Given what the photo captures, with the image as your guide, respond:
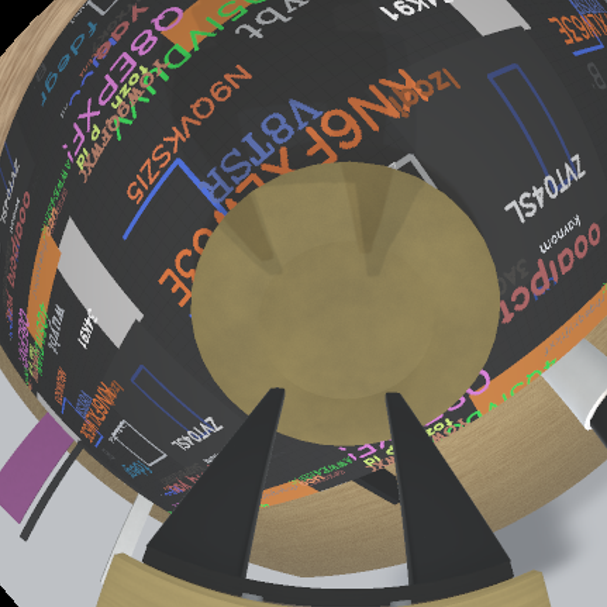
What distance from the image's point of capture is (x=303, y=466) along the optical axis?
234 mm

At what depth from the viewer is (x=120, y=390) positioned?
22.9cm

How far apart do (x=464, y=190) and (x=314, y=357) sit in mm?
144

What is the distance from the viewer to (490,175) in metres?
0.12

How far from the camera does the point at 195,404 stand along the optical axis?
217 mm

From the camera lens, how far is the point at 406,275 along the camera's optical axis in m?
0.15

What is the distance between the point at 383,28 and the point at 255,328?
0.698ft

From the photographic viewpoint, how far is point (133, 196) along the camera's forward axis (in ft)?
0.50

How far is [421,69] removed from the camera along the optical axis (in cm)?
10.2

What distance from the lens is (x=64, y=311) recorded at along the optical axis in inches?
7.95

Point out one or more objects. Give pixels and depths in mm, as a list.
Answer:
- plate [345,300]: 158 mm

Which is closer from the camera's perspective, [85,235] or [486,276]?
[486,276]

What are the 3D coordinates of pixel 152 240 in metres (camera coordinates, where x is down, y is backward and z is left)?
(-0.045, -0.163, 0.106)

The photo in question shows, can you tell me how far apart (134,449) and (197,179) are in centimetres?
34.8

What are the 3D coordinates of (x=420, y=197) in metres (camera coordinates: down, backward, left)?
(-0.056, -0.121, -0.059)

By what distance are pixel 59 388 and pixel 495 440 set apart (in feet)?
6.75

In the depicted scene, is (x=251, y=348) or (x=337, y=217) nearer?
(x=337, y=217)
